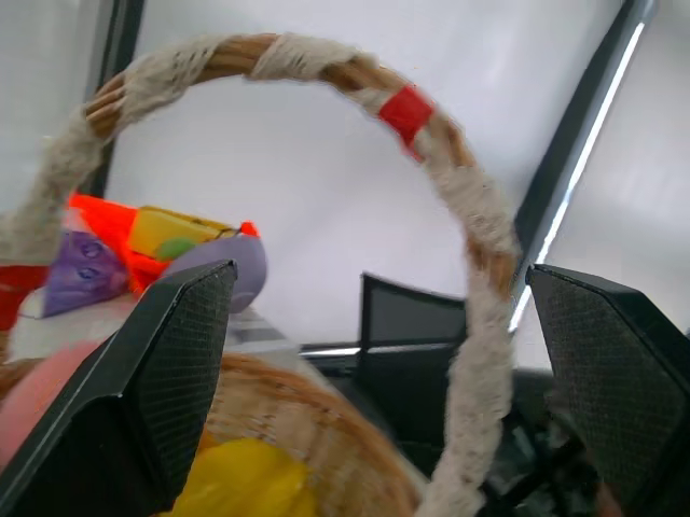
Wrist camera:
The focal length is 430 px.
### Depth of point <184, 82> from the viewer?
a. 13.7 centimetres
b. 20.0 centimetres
a.

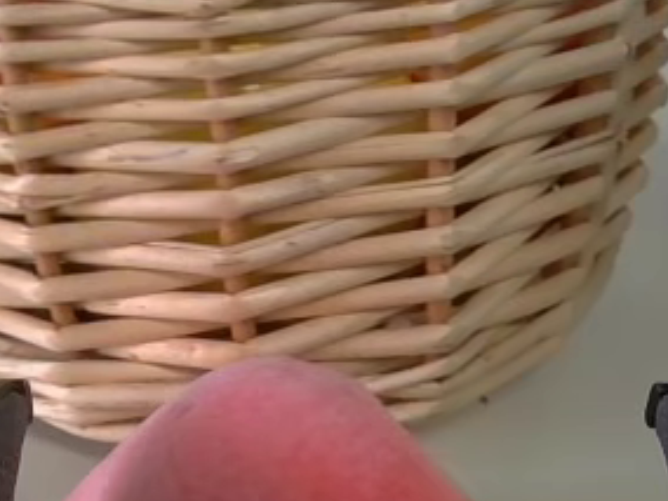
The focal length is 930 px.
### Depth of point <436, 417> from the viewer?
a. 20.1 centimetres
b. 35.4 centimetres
a.

